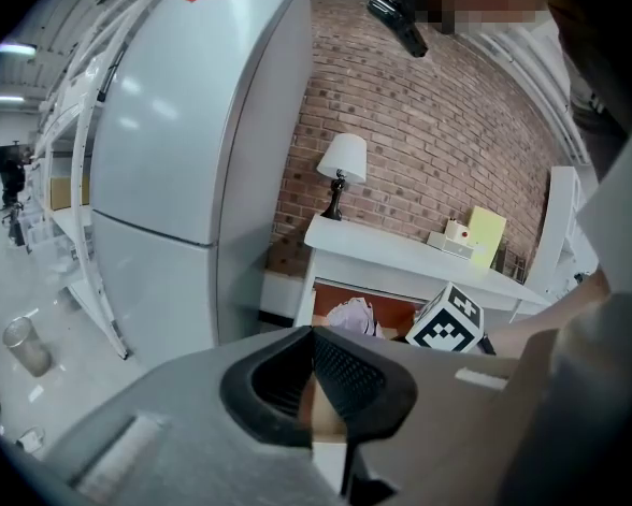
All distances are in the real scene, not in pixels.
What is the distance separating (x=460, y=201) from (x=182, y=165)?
1.263 metres

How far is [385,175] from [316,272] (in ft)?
2.331

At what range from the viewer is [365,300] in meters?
0.376

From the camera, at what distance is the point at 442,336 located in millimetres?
149

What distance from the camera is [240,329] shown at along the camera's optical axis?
0.576 m

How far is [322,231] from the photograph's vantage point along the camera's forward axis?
356mm

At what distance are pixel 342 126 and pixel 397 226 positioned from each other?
0.603m

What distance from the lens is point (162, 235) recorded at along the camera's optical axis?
0.789 ft

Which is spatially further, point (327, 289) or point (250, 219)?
point (250, 219)

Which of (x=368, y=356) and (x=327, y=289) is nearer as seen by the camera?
(x=368, y=356)

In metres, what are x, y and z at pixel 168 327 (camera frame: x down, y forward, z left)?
(0.202, 0.320, 0.393)

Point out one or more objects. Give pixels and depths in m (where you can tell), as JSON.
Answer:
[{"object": "tall white cabinet", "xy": [203, 136], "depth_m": 0.192}, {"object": "yellow card", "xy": [487, 232]}, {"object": "lamp", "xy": [343, 169], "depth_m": 0.557}]

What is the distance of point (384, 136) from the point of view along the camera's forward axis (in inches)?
27.40

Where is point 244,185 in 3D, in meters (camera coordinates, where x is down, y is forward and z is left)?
(-0.162, 0.350, 0.171)

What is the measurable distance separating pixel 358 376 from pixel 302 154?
87.4 cm

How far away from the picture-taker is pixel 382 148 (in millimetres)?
716

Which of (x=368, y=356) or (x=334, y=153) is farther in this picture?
(x=334, y=153)

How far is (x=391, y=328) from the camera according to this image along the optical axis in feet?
1.459
